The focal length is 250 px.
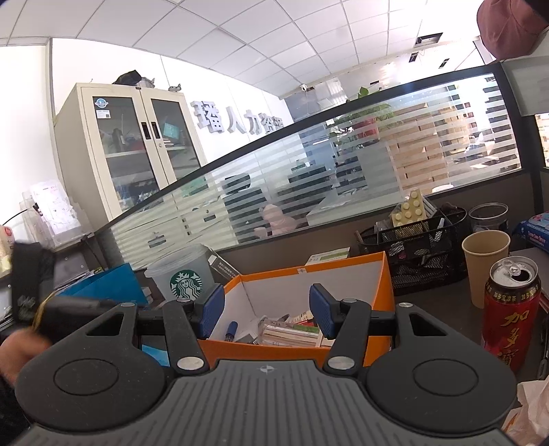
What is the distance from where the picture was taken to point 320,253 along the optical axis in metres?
0.545

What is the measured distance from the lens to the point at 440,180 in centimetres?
40.0

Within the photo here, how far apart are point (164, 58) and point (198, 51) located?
1.275ft

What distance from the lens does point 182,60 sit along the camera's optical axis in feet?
7.443

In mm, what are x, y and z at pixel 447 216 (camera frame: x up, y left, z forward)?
(21, -317, 361)

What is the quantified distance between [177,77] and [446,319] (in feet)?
9.060

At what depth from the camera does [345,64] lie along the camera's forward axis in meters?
3.710

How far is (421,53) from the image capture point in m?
3.470

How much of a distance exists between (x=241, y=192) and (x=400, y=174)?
1.164ft

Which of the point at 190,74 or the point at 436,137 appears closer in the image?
the point at 436,137

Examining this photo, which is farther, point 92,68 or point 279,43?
point 279,43

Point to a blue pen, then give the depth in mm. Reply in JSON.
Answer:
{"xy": [231, 331], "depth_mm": 424}

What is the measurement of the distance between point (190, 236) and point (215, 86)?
105.07 inches

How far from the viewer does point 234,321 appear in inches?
17.76

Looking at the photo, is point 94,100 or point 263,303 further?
point 94,100

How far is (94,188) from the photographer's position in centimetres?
93.9

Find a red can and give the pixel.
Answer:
[511, 309]

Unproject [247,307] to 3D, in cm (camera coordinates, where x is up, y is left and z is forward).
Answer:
(-15.9, 3.4, 50.0)

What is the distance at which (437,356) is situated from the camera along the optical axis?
0.051m
